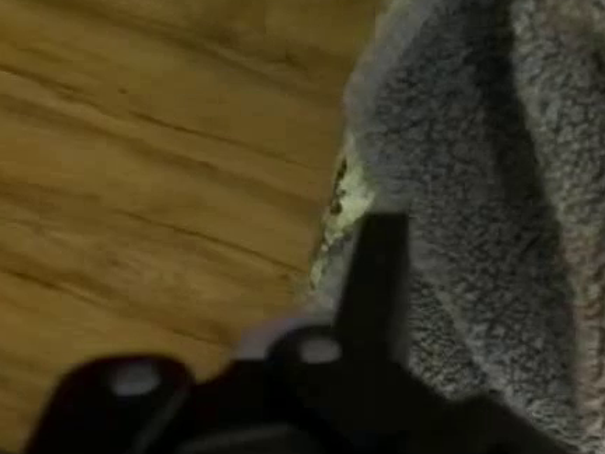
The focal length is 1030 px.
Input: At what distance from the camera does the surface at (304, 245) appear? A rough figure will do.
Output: The distance between the lens and the surface at (304, 245) is 142 cm.
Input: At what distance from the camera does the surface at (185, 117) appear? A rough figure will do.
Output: The distance between the lens and the surface at (185, 117) is 137 cm.
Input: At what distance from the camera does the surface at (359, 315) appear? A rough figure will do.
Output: The distance between the lens and the surface at (359, 315) is 12 cm.
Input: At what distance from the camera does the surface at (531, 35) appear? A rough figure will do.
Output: The distance between the lens and the surface at (531, 35) is 20 cm.
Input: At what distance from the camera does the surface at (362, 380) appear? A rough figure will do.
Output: The distance between the lens and the surface at (362, 380) is 11 cm.
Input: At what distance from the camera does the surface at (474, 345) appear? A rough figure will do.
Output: The distance between the lens and the surface at (474, 345) is 25 cm.
